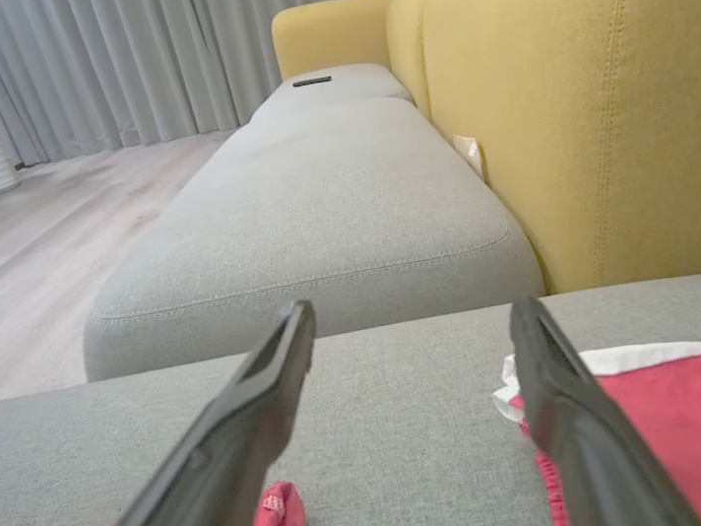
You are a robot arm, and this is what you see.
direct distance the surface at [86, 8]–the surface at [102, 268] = 2.6 metres
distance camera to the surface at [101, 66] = 3.5 metres
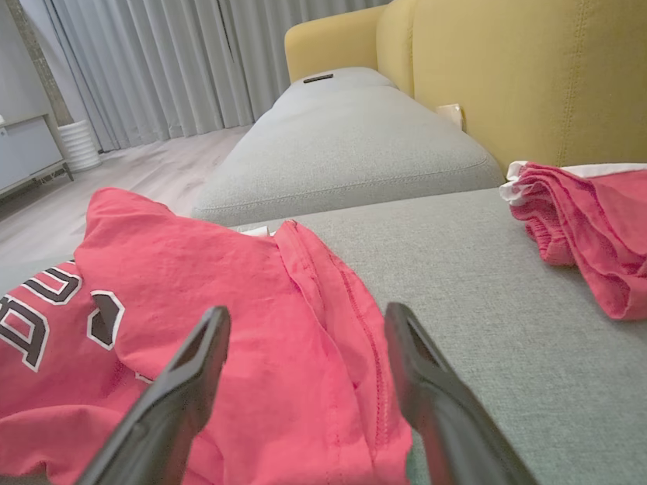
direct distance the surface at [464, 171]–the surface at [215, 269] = 0.5 metres
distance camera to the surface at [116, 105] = 3.7 metres
